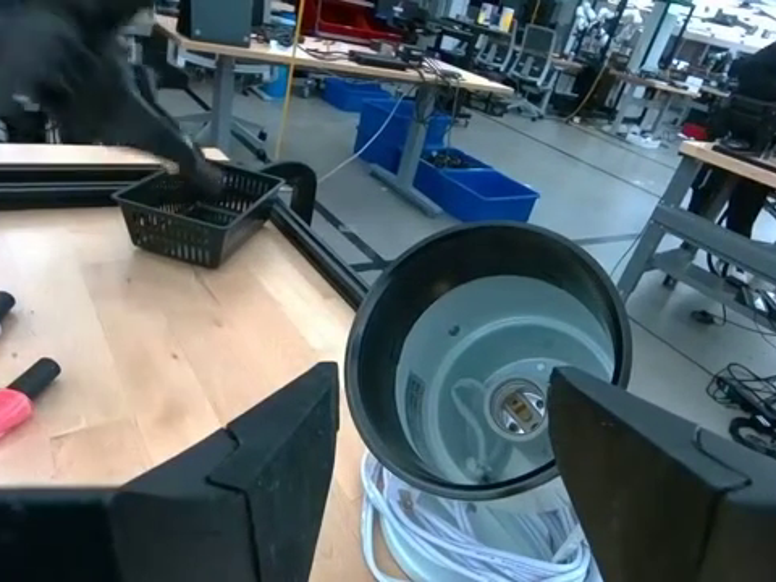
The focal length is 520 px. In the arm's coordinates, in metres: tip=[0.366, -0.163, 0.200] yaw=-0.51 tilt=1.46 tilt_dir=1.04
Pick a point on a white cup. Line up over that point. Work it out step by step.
White cup: at (492, 364)
Spot straight below the gripper: below the image
Offset right in the image: about 0.068 m
Offset up in the image: about 0.157 m
Image right, in the arm's axes = (cos(yaw), sin(yaw)) = (cos(-0.51), sin(-0.51)) = (0.873, -0.488)
Image up, in the arm's axes = (-sin(yaw), cos(yaw)) = (0.488, 0.873)
Move = offset right * image right + offset up * image up = 0.068 * (0.873, -0.488) + 0.157 * (0.488, 0.873) = (0.136, 0.104) m
New position = tip + move = (0.366, -0.163) + (0.136, 0.104) = (0.502, -0.059) m
Length of the move = sqrt(0.136^2 + 0.104^2) = 0.171 m
Lined up to begin with (within 0.02 m)? 0.171 >= 0.02, so no
